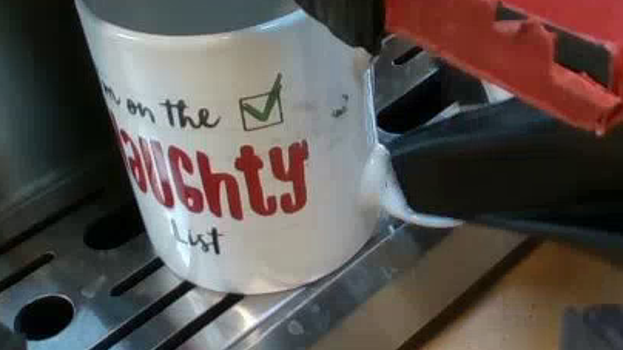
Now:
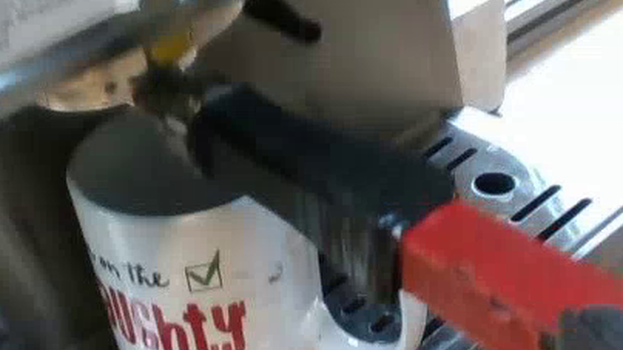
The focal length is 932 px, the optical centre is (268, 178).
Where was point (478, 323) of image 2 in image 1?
[480, 45]
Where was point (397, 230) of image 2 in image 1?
out of view
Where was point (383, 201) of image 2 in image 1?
out of view
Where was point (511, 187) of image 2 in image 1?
hidden
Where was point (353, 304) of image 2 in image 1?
hidden
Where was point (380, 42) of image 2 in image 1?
out of view
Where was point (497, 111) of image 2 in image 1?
out of view
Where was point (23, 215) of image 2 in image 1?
out of view
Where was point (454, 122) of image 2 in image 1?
out of view
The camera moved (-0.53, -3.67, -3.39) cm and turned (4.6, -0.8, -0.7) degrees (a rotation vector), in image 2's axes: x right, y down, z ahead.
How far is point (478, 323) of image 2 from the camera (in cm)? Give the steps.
Match in image 1: (480, 45)
Lens distortion: small
Without the rotation = (480, 45) rotated by (-4.6, 0.8, 0.7) degrees = (493, 123)
Shift in y = 123 − 323 = -200 px
Pixels from centre = 123 − 178 = -55 px
Depth = (focal length × move down − pixels from centre × move ahead) ÷ shift = (932 × (-3.67) − (-55) × (-3.39)) ÷ (-200) = (-3420.44 − 186.45) ÷ (-200) = -3606.89 ÷ (-200) = 18.0 cm
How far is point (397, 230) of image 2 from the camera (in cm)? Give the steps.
Match in image 1: out of view, so can't triangulate
Depth ≈ 19.5 cm
